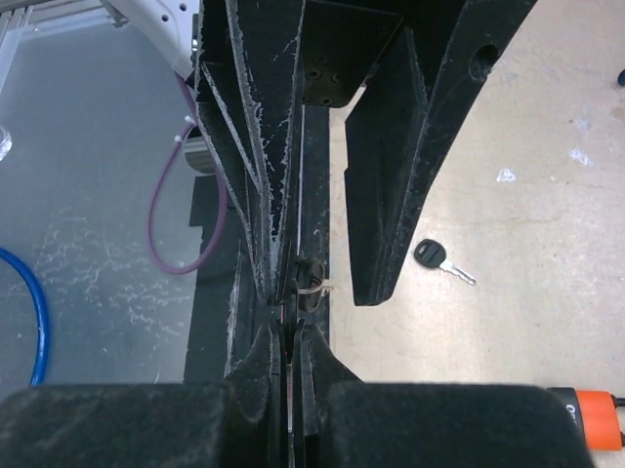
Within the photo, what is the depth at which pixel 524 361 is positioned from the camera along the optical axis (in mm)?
364

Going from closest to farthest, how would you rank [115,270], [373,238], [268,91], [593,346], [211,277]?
[268,91], [373,238], [593,346], [211,277], [115,270]

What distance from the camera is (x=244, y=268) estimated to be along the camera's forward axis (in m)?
0.45

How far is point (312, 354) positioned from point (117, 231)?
47.7 centimetres

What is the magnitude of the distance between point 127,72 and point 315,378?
0.66 meters

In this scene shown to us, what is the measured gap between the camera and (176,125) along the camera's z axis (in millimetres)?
551

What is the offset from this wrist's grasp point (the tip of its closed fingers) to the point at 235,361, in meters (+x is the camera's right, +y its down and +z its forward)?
(-0.069, 0.098, 0.267)

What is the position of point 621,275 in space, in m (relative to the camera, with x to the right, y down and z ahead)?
(0.267, 0.036, 0.372)

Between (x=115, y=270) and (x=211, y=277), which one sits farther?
(x=115, y=270)

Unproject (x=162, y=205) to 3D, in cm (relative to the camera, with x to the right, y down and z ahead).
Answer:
(-18.2, -3.5, 50.8)

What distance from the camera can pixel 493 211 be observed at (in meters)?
0.42

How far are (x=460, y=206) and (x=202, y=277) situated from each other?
0.28 metres

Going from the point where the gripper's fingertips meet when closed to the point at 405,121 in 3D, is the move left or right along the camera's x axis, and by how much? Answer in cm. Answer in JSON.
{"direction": "right", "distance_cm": 3.3}

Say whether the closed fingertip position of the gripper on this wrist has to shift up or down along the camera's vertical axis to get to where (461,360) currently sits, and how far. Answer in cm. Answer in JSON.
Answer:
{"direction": "down", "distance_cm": 8.3}

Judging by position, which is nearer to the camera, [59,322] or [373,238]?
[373,238]

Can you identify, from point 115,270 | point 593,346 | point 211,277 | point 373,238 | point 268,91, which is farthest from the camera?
point 115,270

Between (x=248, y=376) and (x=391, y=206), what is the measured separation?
0.07 metres

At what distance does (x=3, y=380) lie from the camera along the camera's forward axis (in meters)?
0.47

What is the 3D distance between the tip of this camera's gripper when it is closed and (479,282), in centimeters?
29.8

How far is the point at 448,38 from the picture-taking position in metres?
0.11

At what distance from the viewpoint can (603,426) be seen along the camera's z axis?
317mm

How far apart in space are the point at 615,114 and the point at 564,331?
0.748 feet

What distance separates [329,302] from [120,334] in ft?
0.77

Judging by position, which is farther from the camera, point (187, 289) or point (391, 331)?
point (187, 289)

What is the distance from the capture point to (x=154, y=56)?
0.62 m

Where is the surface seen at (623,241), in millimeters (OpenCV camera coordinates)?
(276, 7, 382)

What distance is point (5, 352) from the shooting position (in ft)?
1.59
